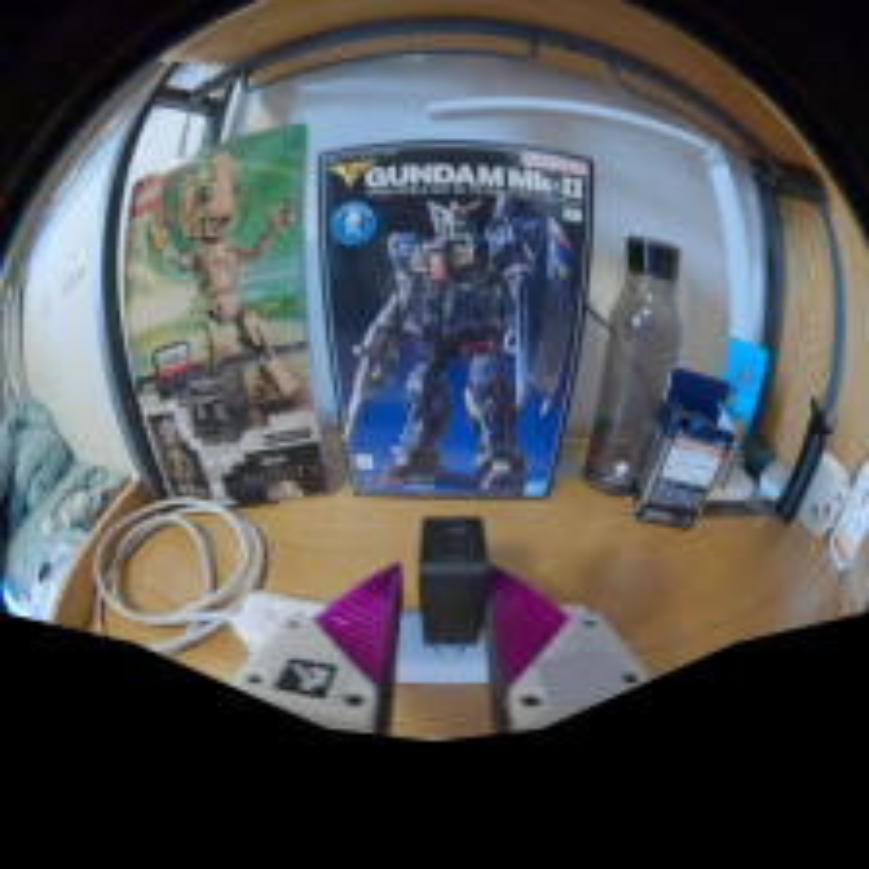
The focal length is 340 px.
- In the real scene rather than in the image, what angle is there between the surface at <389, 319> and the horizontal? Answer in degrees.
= 87
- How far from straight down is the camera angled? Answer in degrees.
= 61
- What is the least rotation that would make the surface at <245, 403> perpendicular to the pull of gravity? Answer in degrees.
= 86
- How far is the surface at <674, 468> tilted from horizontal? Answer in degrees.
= 90
